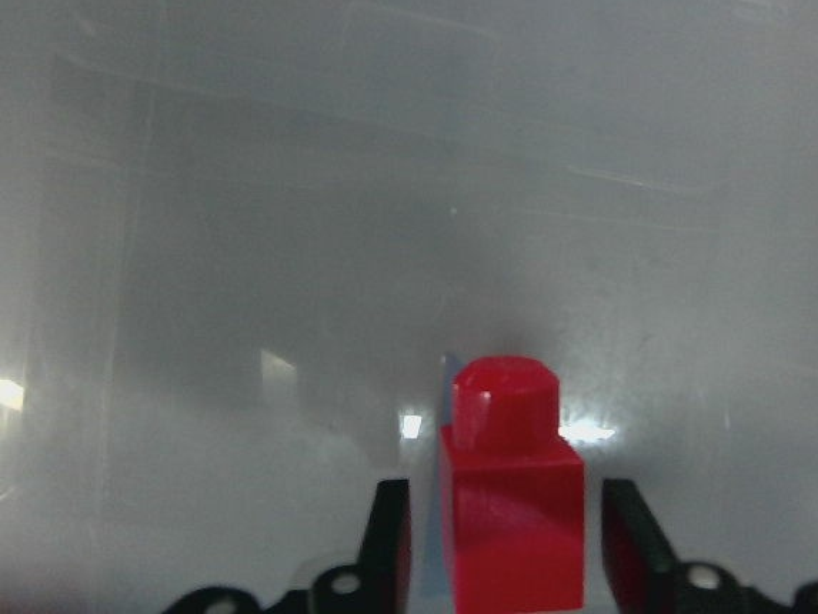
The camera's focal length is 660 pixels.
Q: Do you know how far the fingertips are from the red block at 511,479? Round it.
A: Approx. 1 centimeter
